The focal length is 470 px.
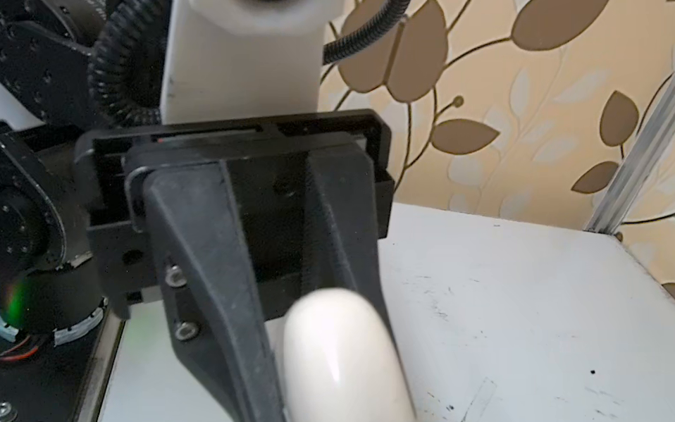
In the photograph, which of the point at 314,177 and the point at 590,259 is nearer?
the point at 314,177

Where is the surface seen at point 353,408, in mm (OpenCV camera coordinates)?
(4, 34, 89)

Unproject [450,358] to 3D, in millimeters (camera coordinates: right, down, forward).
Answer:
(112, 133, 453)

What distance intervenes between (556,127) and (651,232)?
0.23 metres

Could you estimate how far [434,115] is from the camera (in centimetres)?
68.1

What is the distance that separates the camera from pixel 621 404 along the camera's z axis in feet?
1.50

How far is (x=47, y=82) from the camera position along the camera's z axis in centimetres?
23.7

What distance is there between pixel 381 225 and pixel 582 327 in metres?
0.47

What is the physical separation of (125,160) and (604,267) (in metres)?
0.71

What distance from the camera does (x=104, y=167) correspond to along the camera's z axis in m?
0.15

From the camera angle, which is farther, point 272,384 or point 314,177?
point 314,177

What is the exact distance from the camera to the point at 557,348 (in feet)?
1.65

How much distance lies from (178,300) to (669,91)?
2.718ft

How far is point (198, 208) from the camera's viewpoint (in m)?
0.13

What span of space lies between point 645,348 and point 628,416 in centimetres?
12.9

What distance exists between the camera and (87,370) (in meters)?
0.35

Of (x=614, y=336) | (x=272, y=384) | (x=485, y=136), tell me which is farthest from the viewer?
(x=485, y=136)

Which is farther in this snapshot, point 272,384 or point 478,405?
point 478,405

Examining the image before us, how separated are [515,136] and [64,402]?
64.1cm

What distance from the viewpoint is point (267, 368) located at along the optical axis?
0.11 meters

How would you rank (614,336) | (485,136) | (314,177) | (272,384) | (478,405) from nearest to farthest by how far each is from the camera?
(272,384) < (314,177) < (478,405) < (614,336) < (485,136)

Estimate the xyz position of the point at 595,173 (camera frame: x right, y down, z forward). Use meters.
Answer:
(0.450, -0.061, 0.781)

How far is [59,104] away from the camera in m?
0.24
